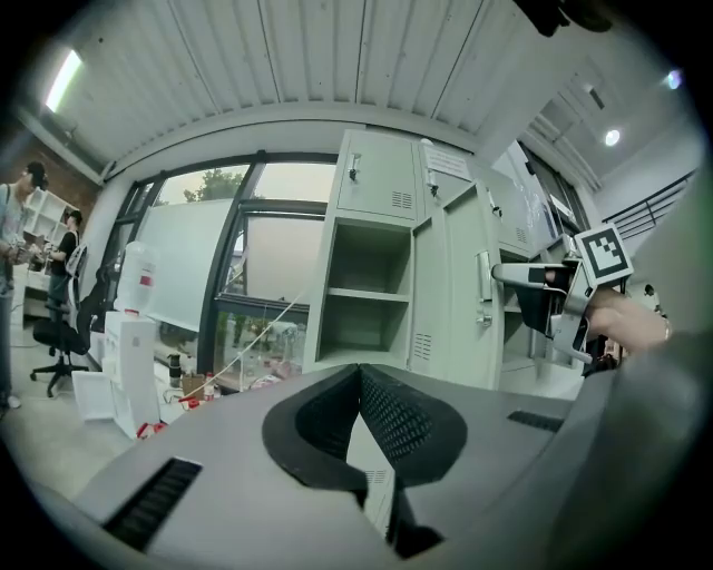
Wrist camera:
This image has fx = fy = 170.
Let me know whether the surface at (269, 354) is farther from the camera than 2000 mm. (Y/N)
N
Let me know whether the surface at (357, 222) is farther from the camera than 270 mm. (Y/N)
Y
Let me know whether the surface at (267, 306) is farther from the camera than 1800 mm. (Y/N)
N
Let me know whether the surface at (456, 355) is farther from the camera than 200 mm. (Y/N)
Y
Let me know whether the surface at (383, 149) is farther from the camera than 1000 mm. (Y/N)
N
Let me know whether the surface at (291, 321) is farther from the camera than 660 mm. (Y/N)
Y
